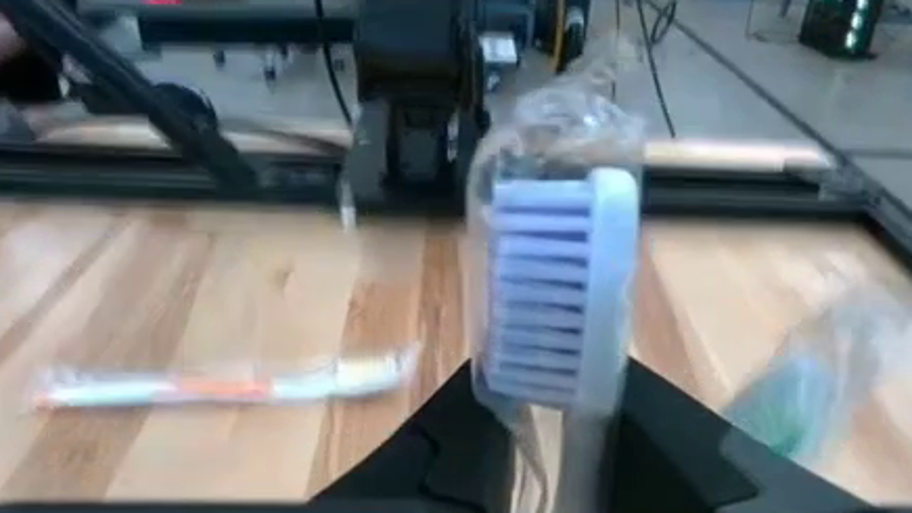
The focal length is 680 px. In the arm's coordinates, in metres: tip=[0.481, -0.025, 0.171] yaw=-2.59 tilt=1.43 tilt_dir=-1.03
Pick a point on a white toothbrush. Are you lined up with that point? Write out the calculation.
White toothbrush: at (551, 323)
Going straight down, the gripper lands: below the picture
Gap right in the picture ~ -0.004 m
Gap up in the picture ~ -0.020 m (as if seen from straight overhead; perspective puts the point's pixel above the landing spot)
Picture right, in the arm's axes = (cos(yaw), sin(yaw)) = (cos(-2.59), sin(-2.59)) = (-0.852, -0.524)
Picture up, in the arm's axes = (-sin(yaw), cos(yaw)) = (0.524, -0.852)
Move = gap right * picture right + gap up * picture up = -0.004 * (-0.852, -0.524) + (-0.020) * (0.524, -0.852) = (-0.007, 0.019) m
Goal = tip + move = (0.481, -0.025) + (-0.007, 0.019) = (0.474, -0.006) m
Distance to move = sqrt((-0.007)**2 + 0.019**2) = 0.02025 m
Lined up (within 0.02 m)? 0.02025 >= 0.02, so no
